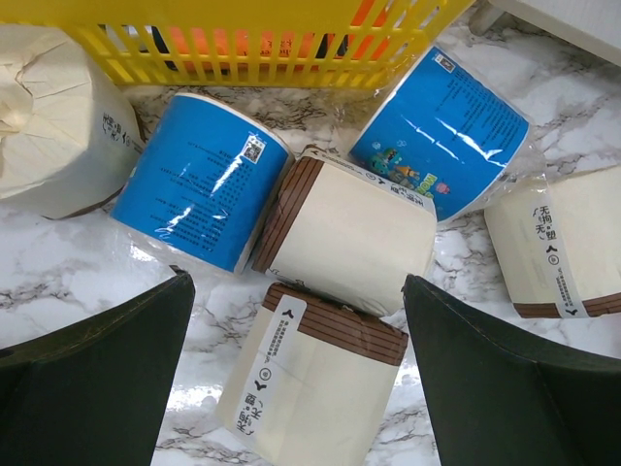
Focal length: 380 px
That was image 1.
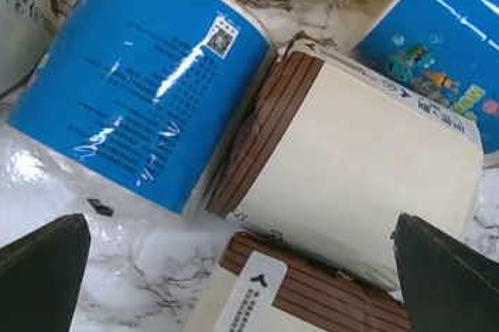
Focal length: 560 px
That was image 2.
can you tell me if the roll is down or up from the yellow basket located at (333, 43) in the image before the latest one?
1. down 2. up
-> 1
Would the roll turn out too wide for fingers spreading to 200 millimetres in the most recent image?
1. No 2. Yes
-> 1
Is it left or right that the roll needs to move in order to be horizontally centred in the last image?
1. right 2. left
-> 2
